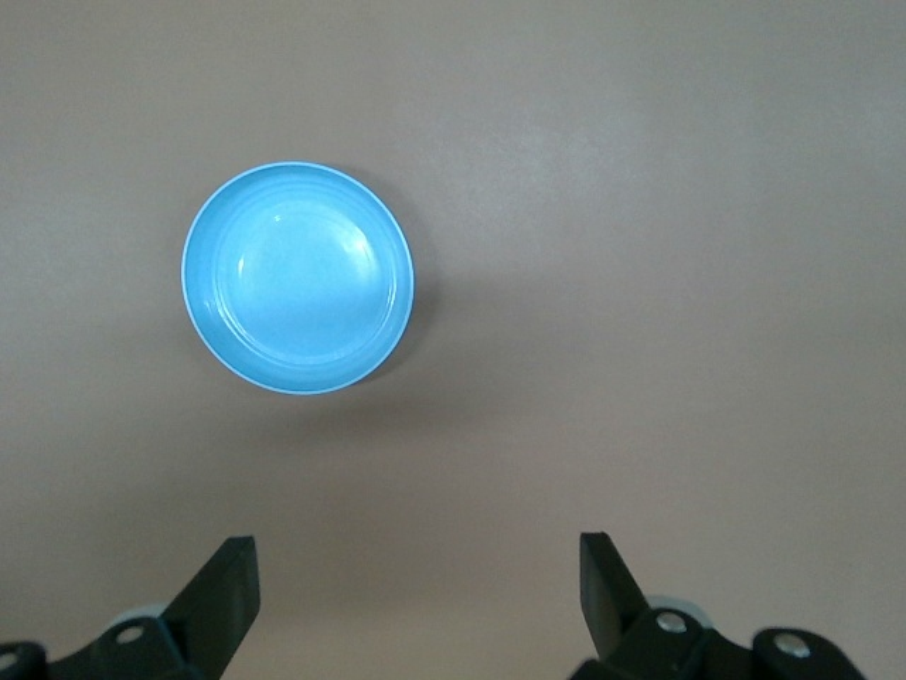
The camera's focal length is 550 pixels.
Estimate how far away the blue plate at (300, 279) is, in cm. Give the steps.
Real size ≈ 19.6 cm
Opposite edges: (298, 162), (298, 393)
Size in the image = 393 − 162 = 231 px
Distance from the camera = focal length × real size / size in the image = 550 × 19.6 / 231 = 46.7 cm
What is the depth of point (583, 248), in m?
0.483
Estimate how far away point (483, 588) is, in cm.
54.2
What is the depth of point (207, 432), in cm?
51.3
